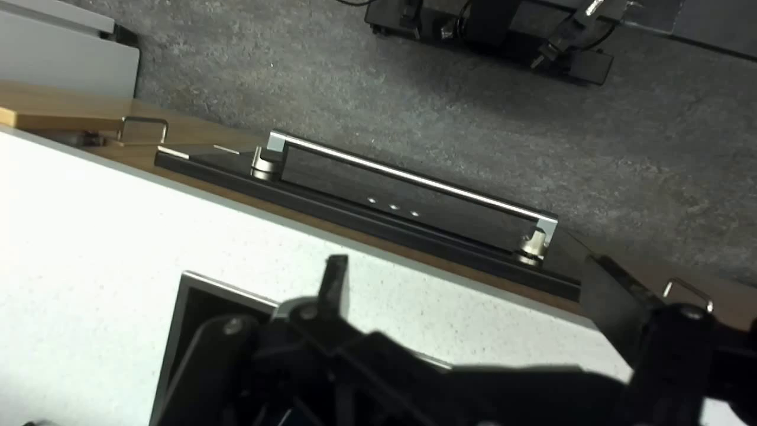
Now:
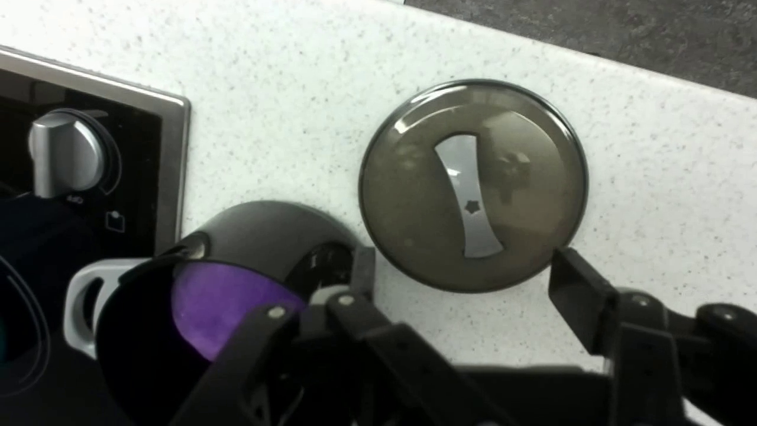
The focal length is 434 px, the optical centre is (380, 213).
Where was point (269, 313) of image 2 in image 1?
on the gripper
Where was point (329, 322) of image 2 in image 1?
on the gripper
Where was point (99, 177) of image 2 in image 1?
out of view
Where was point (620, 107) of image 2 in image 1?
out of view
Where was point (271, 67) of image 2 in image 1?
hidden
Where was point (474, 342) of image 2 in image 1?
out of view
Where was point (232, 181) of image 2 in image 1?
out of view
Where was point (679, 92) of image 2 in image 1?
out of view
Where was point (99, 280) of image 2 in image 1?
out of view
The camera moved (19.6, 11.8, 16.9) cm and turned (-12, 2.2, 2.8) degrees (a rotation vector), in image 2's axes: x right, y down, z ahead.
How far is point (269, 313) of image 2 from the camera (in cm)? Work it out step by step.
Match in image 1: it moves with the camera, so can't triangulate
Depth by eye: about 11.3 cm
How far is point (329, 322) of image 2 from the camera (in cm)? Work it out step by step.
Match in image 1: it moves with the camera, so can't triangulate
Depth by eye: about 11.7 cm
